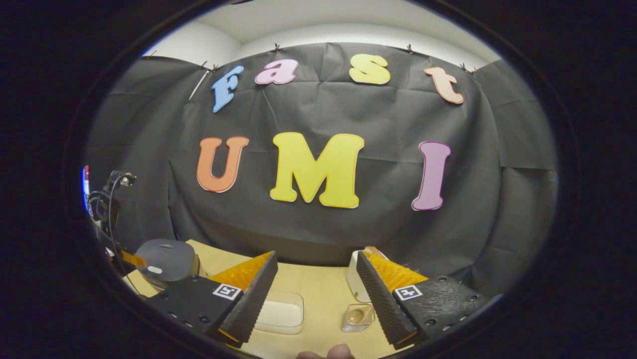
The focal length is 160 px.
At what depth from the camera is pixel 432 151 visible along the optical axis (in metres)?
0.539

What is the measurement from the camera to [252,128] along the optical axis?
25.90 inches

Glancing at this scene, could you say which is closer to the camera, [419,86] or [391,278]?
[391,278]

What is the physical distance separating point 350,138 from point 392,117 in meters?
0.239

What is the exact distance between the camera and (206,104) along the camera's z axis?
0.688m

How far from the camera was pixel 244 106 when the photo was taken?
2.171 ft

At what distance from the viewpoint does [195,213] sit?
67.1 cm

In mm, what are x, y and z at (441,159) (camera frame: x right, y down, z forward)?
(523, -119, 535)

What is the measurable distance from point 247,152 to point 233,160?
0.082m

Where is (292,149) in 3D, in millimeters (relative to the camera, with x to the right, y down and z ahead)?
(-111, -158, 628)

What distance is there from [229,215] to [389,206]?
71.1 cm

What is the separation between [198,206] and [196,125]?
1.780ft

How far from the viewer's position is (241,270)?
94 mm

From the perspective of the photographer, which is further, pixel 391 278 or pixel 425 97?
pixel 425 97

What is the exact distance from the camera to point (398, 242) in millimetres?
614

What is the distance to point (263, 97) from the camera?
0.650m

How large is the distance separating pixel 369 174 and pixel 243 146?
1.879ft

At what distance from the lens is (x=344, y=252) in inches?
24.85

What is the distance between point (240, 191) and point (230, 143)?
0.274 metres

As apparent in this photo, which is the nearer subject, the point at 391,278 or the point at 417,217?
the point at 391,278

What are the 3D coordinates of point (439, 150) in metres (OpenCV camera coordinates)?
(0.514, -0.160, 0.534)
